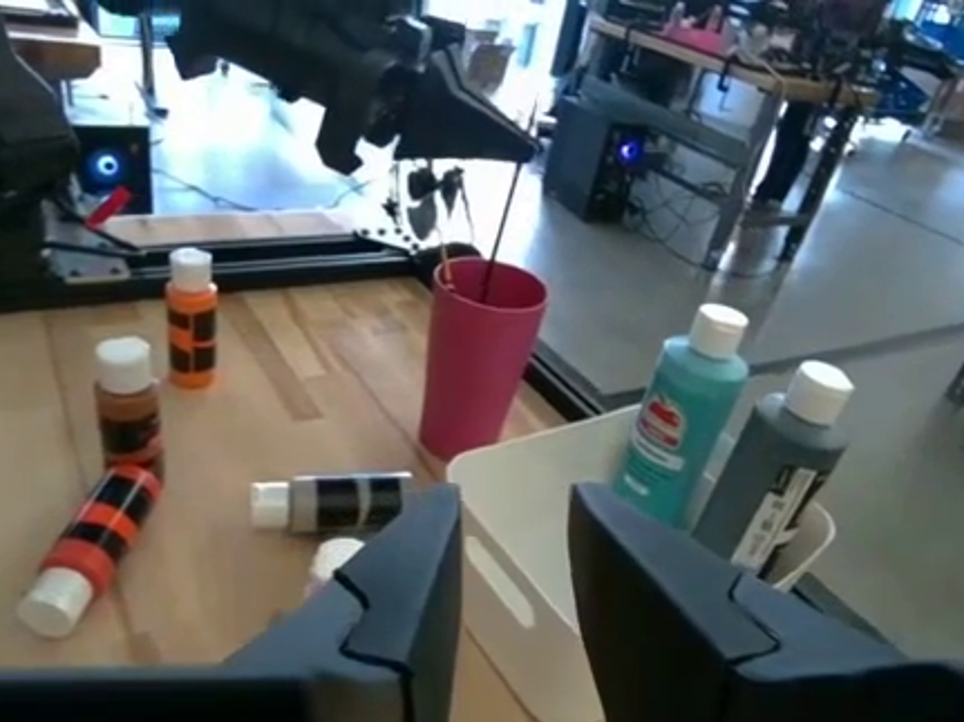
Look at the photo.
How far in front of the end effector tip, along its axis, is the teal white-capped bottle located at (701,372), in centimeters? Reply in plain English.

The along-axis distance from the fingertips to the teal white-capped bottle located at (701,372) works out to 28.8 cm.

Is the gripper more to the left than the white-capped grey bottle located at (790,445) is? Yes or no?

yes

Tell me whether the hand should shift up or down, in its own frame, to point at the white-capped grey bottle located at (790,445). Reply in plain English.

In the end effector's frame, pointing straight at the white-capped grey bottle located at (790,445) requires the gripper to move down.

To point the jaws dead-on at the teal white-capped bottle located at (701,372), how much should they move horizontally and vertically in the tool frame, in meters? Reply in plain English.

The sideways and vertical offset from the gripper's axis to the teal white-capped bottle located at (701,372) is 0.123 m right and 0.075 m down.

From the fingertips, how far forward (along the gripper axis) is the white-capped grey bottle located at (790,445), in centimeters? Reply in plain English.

For the fingertips to be even with the white-capped grey bottle located at (790,445), the arm must advance 23.7 cm.

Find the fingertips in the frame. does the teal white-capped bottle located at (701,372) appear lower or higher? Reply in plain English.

In the frame, the teal white-capped bottle located at (701,372) appears higher than the fingertips.

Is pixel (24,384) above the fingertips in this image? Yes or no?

Yes.

